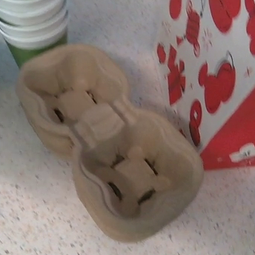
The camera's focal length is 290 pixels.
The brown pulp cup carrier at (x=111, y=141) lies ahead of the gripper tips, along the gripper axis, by 180 millimeters.
